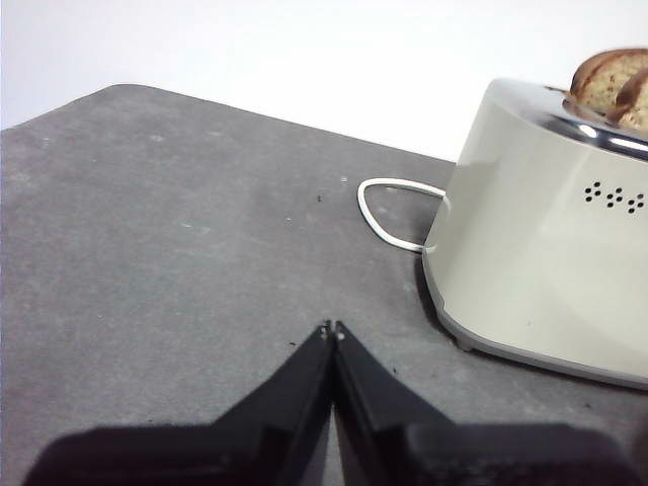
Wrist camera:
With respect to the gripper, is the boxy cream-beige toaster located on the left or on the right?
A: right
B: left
A
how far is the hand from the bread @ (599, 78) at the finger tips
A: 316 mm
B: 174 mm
A
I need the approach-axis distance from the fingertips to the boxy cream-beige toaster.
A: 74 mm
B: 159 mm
B
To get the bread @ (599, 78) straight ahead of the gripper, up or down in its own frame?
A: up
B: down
A
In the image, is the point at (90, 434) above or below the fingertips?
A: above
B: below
B
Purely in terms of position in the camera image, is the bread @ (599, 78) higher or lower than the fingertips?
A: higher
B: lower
A
